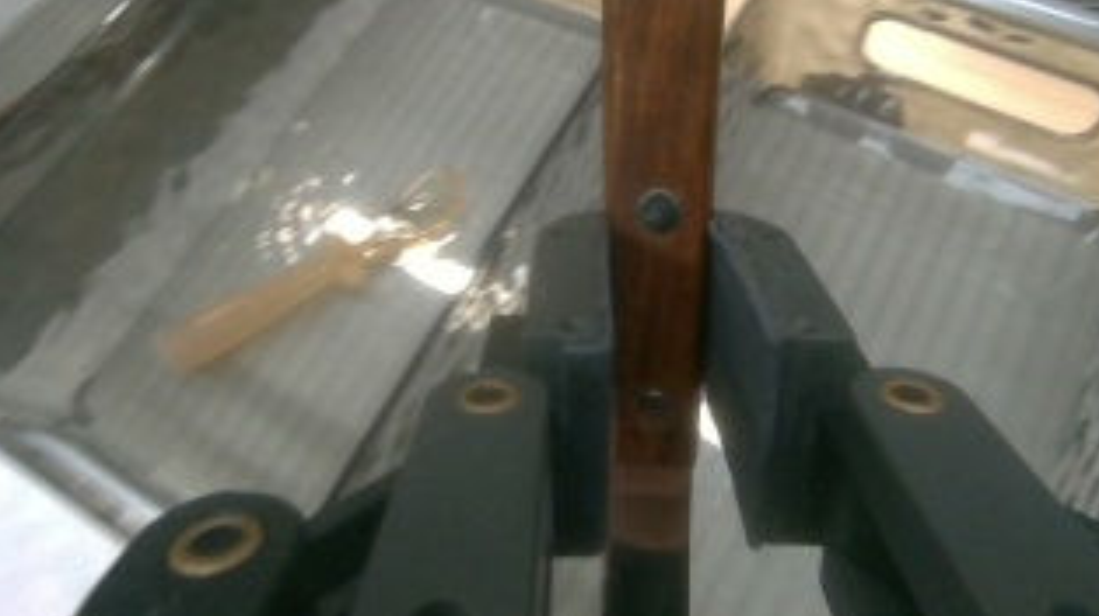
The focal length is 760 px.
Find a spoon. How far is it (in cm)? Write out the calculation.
Position in the image: (425, 211)
Edge pixels: (173, 363), (464, 187)
Span in pixels = √((464 - 173)² + (363 - 187)²) = 340 px
Physical span ≈ 13.0 cm
Depth = focal length · physical span / span in pixels = 760 · 13.0 / 340 = 29.1 cm
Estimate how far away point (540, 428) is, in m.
0.063
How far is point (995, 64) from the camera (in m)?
0.260
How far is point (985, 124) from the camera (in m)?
0.283
